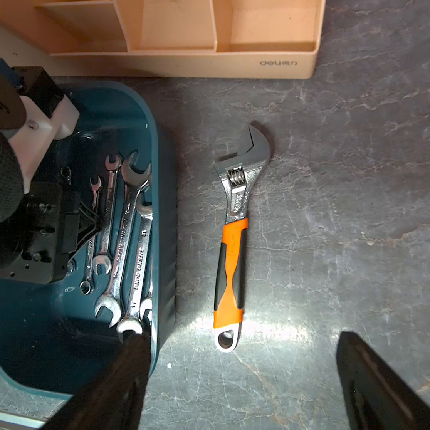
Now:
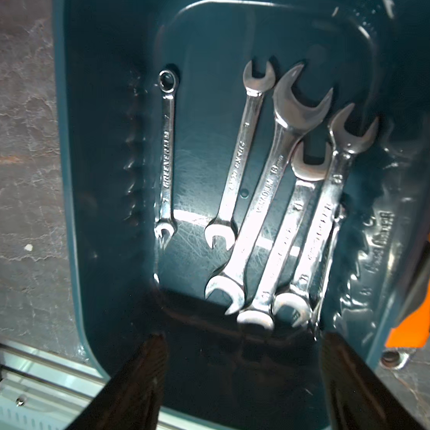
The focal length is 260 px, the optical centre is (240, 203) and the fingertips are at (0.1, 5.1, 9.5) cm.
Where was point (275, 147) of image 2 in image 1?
[126, 199]
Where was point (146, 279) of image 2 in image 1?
[54, 309]
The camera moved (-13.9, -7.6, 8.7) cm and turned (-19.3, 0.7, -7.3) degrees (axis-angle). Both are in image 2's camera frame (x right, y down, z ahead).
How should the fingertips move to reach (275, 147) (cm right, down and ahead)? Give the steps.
In image 1: (126, 199)
Lens distortion: small
Without the rotation = (126, 199) rotated by (19.3, -0.7, 7.3) degrees = (121, 91)
Parallax in x = 121 - 275 = -154 px
Pixels from centre = 121 - 240 = -119 px
Depth = (focal length × move right - pixels from centre × move ahead) / parallax = (260 × (-13.9) - (-119) × 8.7) / (-154) = (-3614 - (-1035.3)) / (-154) = -2578.7 / (-154) = 16.7 cm
Right of the camera ≈ 2.3 cm
Down from the camera ≈ -3.3 cm
Offset = (right, down, depth) - fingertips = (2.3, -3.3, 16.7) - (0.1, 5.1, 9.5) = (2.2, -8.4, 7.2) cm
Is that point where the fingertips would close? no
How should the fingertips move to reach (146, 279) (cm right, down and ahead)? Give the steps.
In image 1: (54, 309)
Lens distortion: small
Without the rotation = (54, 309) rotated by (19.3, -0.7, 7.3) degrees = (55, 194)
Parallax in x = 55 - 146 = -91 px
Pixels from centre = 55 - 240 = -185 px
Depth = (focal length × move right - pixels from centre × move ahead) / parallax = (260 × (-13.9) - (-185) × 8.7) / (-91) = (-3614 - (-1609.5)) / (-91) = -2004.5 / (-91) = 22.0 cm
Right of the camera ≈ -8.0 cm
Down from the camera ≈ 6.0 cm
Offset = (right, down, depth) - fingertips = (-8.0, 6.0, 22.0) - (0.1, 5.1, 9.5) = (-8.1, 0.9, 12.5) cm
Is that point where the fingertips would close? no
